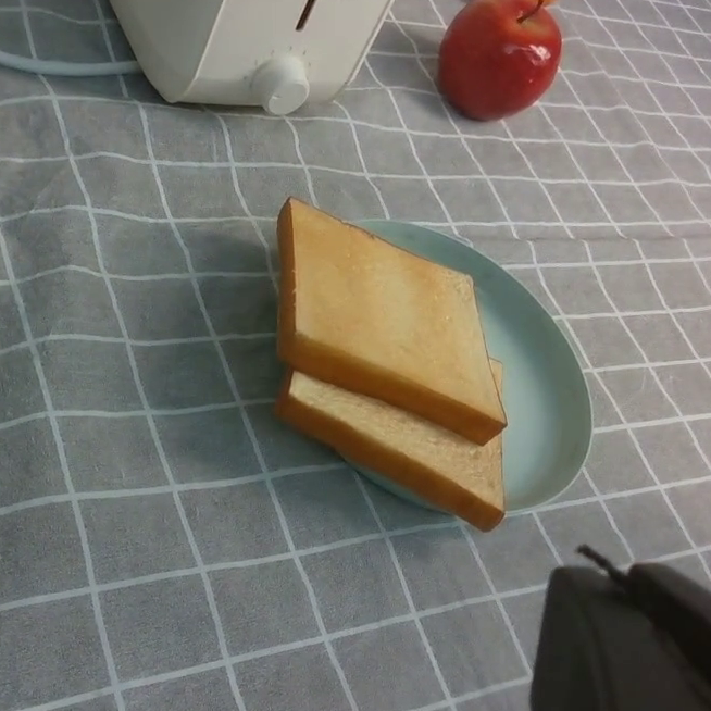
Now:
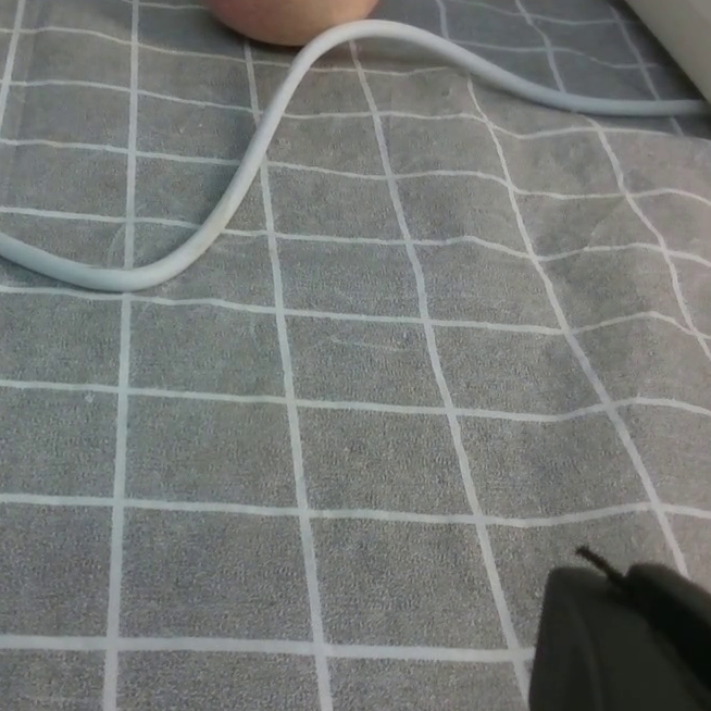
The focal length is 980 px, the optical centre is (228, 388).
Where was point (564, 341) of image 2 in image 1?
[10, 291]
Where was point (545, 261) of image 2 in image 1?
[2, 222]
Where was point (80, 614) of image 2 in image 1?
out of view
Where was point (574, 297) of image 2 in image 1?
[21, 252]
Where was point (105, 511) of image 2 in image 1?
out of view
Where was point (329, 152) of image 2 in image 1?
out of view
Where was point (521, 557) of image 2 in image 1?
out of view
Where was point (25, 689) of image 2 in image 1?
out of view
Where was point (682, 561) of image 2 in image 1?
[64, 447]
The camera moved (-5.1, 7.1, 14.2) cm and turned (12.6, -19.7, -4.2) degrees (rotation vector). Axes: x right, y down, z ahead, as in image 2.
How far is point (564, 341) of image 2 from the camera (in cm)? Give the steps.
Match in image 1: (10, 291)
Lens distortion: small
Corrected for the turn = (10, 291) rotated by (-12.6, 19.7, 4.2) degrees = (352, 506)
Disparity in x = 352 - 564 = -212 px
Pixels from centre = 352 - 228 = 124 px
Depth = (focal length * move right - pixels from centre * move ahead) / disparity = (980 * (-5.1) - 124 * 14.2) / (-212) = (-4998 - 1760.8) / (-212) = -6758.8 / (-212) = 31.9 cm
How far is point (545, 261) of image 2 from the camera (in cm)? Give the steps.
Match in image 1: (2, 222)
Lens distortion: small
Corrected for the turn = (2, 222) rotated by (-12.6, 19.7, 4.2) degrees = (350, 439)
Disparity in x = 350 - 545 = -195 px
Pixels from centre = 350 - 228 = 122 px
Depth = (focal length * move right - pixels from centre * move ahead) / disparity = (980 * (-5.1) - 122 * 14.2) / (-195) = (-4998 - 1732.4) / (-195) = -6730.4 / (-195) = 34.5 cm
